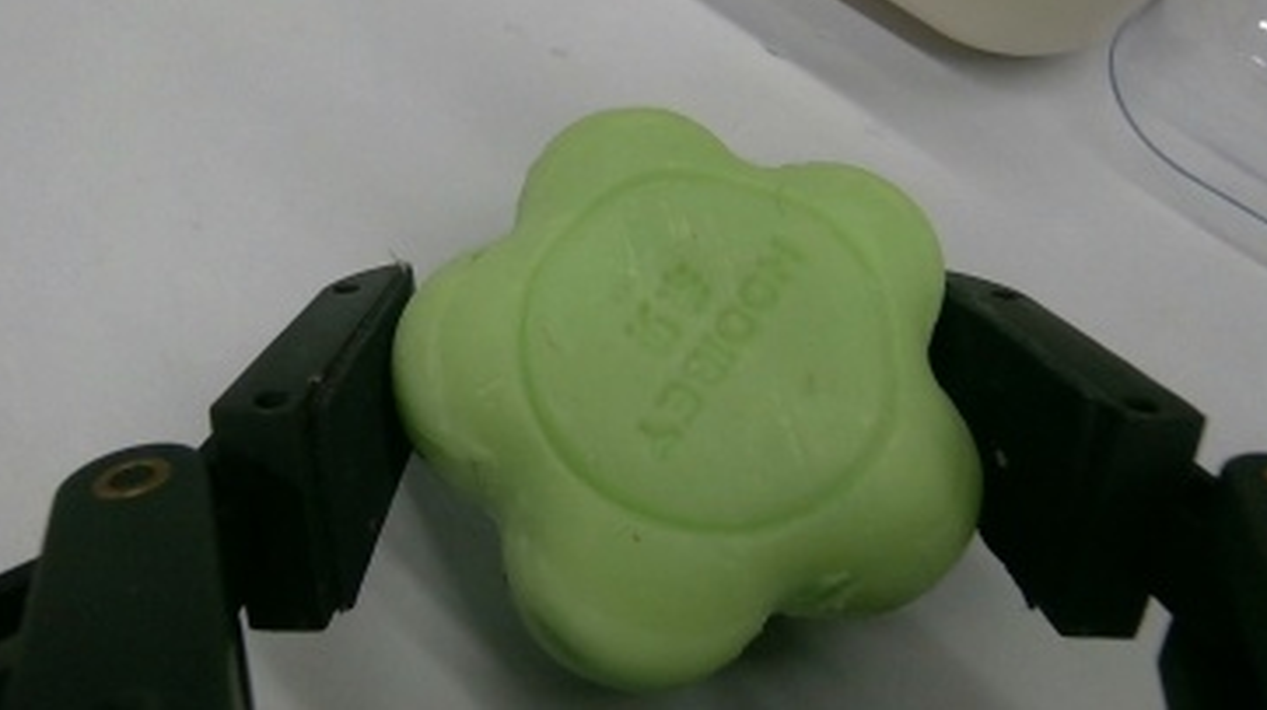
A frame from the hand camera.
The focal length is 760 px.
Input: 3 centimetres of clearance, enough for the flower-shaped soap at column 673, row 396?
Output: no
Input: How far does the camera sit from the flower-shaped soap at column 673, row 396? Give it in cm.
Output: 6.7 centimetres
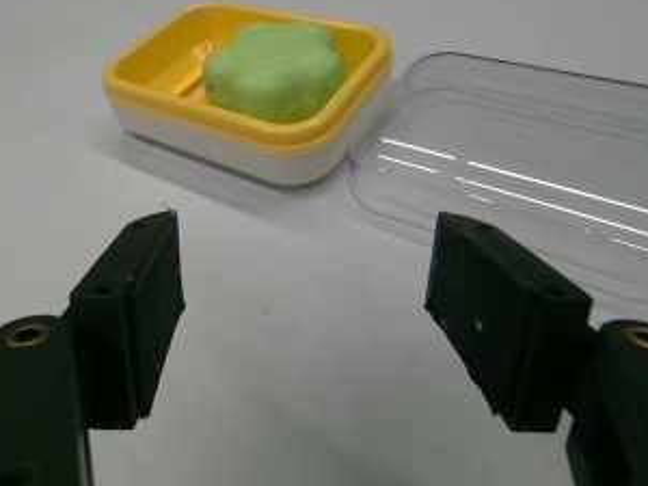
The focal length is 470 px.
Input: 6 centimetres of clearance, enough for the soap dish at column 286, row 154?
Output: no
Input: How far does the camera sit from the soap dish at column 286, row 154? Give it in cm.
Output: 18.9 centimetres
